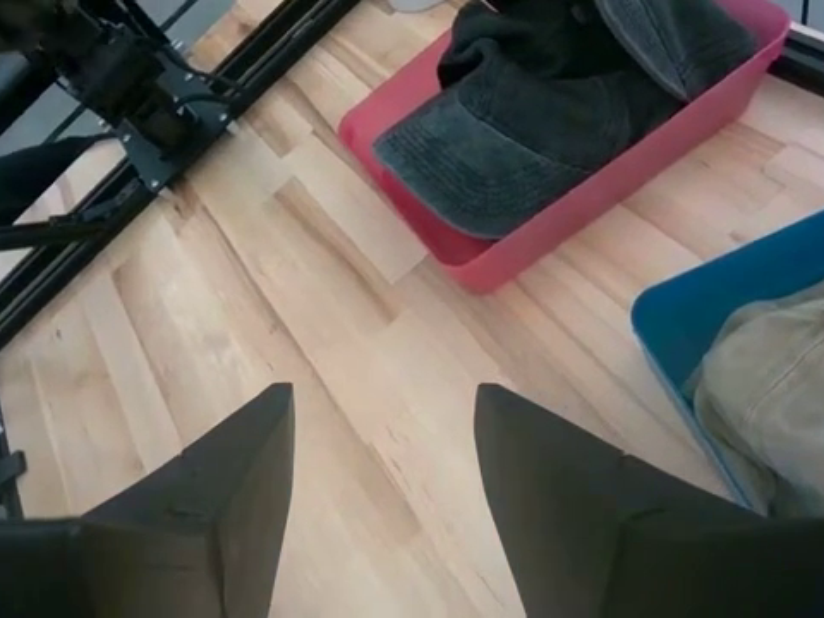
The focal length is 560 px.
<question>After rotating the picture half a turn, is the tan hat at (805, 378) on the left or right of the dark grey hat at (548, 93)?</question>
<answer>left</answer>
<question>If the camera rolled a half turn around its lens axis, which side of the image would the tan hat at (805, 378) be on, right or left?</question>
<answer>left</answer>
